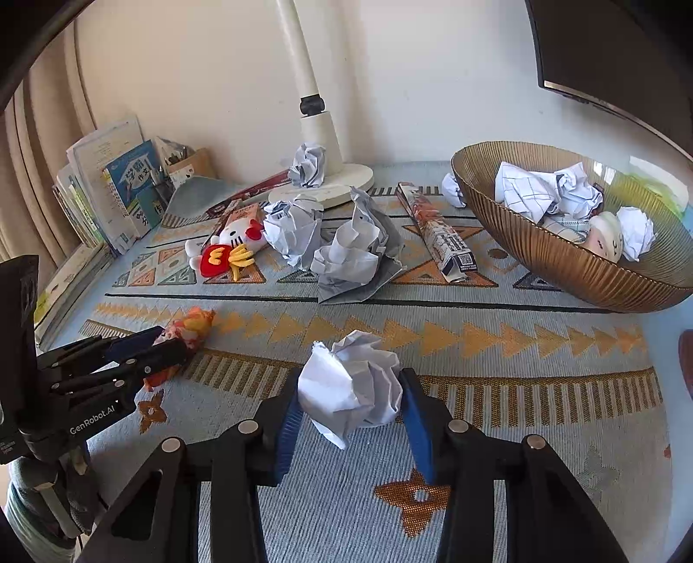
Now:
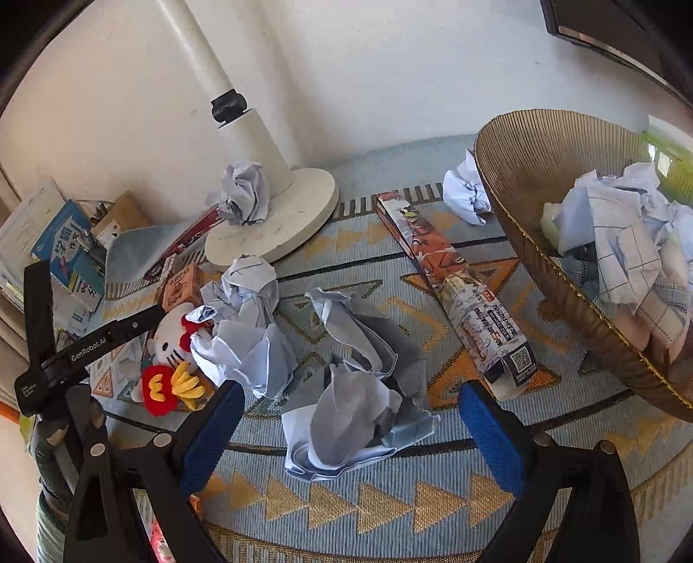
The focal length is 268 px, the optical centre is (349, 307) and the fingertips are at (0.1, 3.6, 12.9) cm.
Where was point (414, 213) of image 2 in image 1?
[419, 193]
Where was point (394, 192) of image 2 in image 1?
[410, 183]
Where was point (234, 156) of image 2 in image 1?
[308, 140]
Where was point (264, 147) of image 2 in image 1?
[329, 141]
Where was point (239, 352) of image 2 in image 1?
[298, 224]
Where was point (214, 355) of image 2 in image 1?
[280, 223]
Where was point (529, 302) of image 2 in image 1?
[483, 247]
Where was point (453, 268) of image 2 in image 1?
[434, 218]
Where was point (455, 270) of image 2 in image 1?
[435, 219]
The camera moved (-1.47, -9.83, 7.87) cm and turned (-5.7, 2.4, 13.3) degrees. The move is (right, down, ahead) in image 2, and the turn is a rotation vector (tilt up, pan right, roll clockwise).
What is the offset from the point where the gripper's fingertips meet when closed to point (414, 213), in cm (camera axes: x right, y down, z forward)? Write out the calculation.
Match in image 1: (419, 193)
Lens distortion: too large to triangulate
Estimated depth ≈ 18.2 cm
Right of the camera ≈ 4.7 cm
Down from the camera ≈ -6.8 cm
From the fingertips = (right, down, depth) - fingertips = (4.7, -6.8, 18.2) - (0.1, 3.6, 12.9) = (4.6, -10.4, 5.3) cm
Is that point where the fingertips would close? no
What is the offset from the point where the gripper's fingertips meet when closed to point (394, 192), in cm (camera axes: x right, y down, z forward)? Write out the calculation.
Match in image 1: (410, 183)
Lens distortion: too large to triangulate
Estimated depth ≈ 20.3 cm
Right of the camera ≈ 3.7 cm
Down from the camera ≈ -9.4 cm
From the fingertips = (right, down, depth) - fingertips = (3.7, -9.4, 20.3) - (0.1, 3.6, 12.9) = (3.6, -13.0, 7.4) cm
Is that point where the fingertips would close? no
